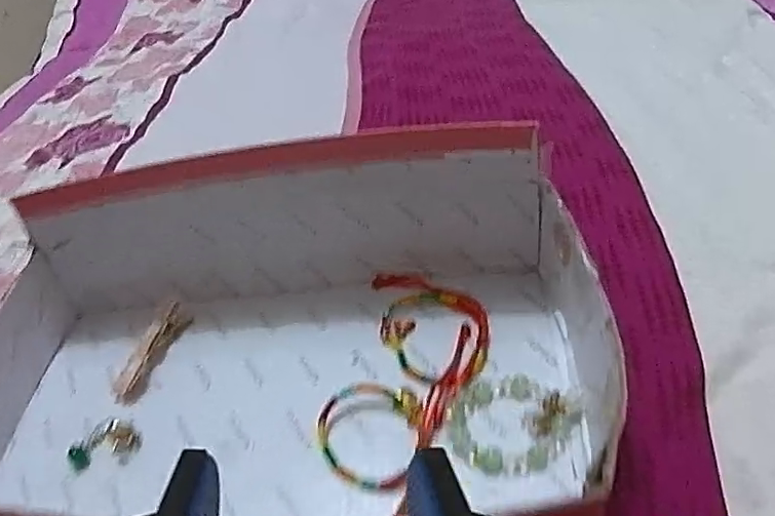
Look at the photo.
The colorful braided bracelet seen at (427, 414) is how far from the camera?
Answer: Around 244 millimetres
